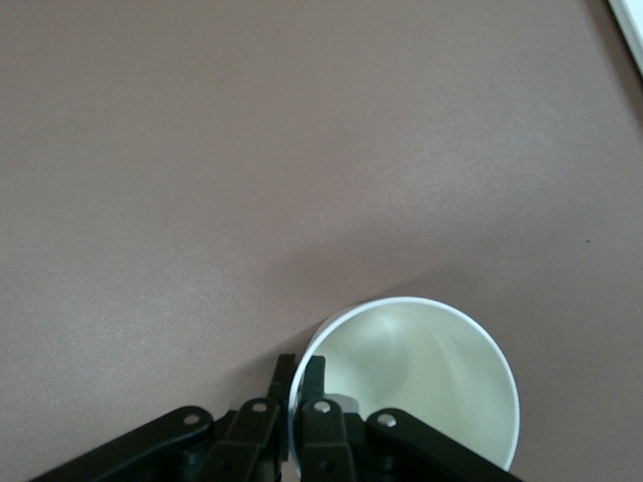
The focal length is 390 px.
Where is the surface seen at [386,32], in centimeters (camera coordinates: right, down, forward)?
(3.7, -12.9, 23.4)

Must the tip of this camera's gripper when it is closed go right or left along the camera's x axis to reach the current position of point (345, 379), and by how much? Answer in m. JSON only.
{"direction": "right", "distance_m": 0.021}

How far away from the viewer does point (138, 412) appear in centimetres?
19.6

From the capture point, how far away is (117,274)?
20.3cm

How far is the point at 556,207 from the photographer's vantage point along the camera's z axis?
0.230 meters

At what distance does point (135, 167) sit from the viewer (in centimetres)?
21.1

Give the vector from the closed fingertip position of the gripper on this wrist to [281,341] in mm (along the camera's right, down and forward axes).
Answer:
(-12, -11, 42)

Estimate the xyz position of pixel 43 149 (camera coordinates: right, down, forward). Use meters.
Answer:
(-0.151, -0.052, 0.208)

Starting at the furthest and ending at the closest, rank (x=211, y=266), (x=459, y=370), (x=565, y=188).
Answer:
(x=565, y=188) > (x=211, y=266) > (x=459, y=370)

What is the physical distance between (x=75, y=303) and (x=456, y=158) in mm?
223

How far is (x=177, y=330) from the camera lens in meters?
0.202

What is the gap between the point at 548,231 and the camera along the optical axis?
228 millimetres

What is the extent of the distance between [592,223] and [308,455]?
0.736ft

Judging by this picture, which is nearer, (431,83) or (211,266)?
(211,266)

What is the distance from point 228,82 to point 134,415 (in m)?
0.186

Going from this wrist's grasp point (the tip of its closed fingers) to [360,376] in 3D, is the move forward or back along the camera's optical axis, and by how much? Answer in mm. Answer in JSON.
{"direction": "forward", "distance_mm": 43}

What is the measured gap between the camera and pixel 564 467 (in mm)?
211

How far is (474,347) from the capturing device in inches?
6.07

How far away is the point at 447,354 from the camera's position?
0.598 ft

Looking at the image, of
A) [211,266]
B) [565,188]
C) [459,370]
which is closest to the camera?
[459,370]

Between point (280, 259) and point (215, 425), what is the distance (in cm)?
10.6

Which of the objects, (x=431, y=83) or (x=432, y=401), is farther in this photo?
(x=431, y=83)

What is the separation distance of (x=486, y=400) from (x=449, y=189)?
0.393 ft

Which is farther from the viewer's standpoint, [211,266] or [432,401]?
[211,266]

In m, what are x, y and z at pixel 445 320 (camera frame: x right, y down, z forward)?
(0.050, 0.031, 0.160)

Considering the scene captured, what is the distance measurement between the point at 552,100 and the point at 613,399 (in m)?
0.179

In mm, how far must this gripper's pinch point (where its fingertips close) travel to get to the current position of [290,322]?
49
